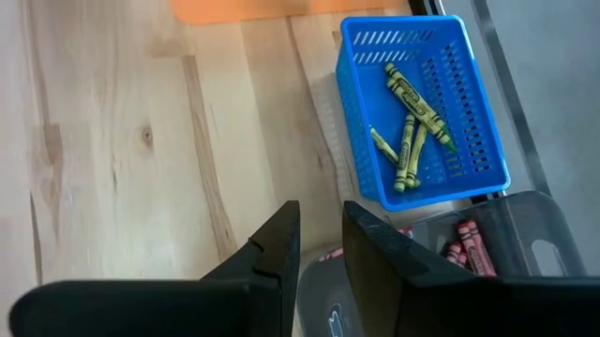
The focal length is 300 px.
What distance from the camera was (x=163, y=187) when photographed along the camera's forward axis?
238mm

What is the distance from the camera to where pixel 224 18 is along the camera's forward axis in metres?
0.273

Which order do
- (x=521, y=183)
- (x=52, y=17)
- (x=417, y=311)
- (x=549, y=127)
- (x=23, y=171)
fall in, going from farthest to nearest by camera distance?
(x=549, y=127), (x=521, y=183), (x=52, y=17), (x=23, y=171), (x=417, y=311)

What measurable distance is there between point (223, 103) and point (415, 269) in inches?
9.07

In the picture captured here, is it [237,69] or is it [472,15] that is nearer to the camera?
[237,69]

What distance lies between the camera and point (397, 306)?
0.212 feet

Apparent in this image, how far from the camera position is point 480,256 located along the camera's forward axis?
0.866 ft

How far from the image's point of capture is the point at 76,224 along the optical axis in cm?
22.1

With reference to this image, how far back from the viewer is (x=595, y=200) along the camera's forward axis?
1390 millimetres

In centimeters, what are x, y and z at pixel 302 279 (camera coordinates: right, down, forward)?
(0.3, 9.0, 24.2)

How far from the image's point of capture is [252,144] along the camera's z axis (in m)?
0.260

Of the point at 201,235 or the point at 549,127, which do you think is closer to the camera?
the point at 201,235

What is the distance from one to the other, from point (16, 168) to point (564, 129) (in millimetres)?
1922

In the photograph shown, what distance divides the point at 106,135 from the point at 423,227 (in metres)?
0.276

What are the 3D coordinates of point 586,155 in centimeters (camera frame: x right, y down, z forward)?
(136.4, -4.9, 143.1)

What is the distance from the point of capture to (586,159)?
1.427 m

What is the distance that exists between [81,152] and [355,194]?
0.729ft

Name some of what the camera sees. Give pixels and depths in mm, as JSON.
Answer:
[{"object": "grey bin", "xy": [525, 233], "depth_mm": 233}, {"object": "blue bin", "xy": [423, 103], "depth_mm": 281}]
